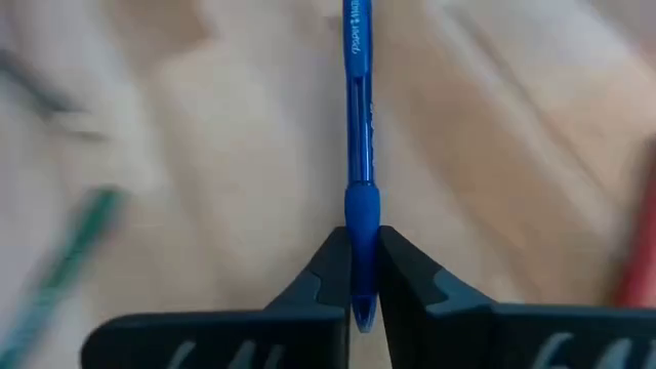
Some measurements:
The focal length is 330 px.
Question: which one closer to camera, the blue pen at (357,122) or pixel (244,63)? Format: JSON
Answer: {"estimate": "blue pen at (357,122)"}

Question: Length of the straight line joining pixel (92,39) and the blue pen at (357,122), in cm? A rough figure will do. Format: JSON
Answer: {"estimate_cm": 13}

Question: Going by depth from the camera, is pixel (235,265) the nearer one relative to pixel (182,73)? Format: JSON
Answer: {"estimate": true}

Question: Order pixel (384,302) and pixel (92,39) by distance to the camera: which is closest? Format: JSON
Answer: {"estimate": "pixel (384,302)"}

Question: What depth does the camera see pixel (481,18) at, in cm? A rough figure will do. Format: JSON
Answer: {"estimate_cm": 14}

